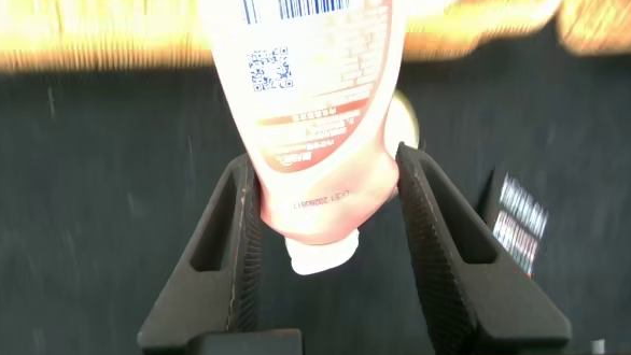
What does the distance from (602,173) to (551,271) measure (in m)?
0.100

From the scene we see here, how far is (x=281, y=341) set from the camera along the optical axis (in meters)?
0.060

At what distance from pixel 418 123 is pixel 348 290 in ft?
0.454

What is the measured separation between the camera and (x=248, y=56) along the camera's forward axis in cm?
7.6

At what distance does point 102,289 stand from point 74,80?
0.134 meters

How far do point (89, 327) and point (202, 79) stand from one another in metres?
0.176

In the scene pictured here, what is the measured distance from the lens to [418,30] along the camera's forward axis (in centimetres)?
21.3

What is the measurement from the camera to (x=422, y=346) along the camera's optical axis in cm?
28.0

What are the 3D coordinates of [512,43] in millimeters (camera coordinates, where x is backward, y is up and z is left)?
(-291, 110, -161)

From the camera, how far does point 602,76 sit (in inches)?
12.45

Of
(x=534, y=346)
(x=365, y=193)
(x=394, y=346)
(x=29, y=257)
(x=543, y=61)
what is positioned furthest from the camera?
(x=543, y=61)

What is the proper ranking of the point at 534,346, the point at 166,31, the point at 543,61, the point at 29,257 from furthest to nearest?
the point at 543,61, the point at 29,257, the point at 166,31, the point at 534,346

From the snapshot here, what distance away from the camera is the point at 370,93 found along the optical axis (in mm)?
86

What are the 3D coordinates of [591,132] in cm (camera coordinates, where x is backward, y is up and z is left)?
(-31.6, 4.0, -24.4)

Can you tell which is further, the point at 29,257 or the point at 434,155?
the point at 434,155

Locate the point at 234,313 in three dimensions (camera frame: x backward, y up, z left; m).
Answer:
(-0.069, -0.027, 0.016)

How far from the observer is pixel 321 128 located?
3.39 inches

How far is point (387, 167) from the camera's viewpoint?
101 mm

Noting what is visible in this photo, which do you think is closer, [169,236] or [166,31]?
[166,31]

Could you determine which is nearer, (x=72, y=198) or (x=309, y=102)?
(x=309, y=102)

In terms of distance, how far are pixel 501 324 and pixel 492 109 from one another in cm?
26.2

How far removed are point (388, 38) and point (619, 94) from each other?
0.354m

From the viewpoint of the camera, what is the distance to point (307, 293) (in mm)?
253
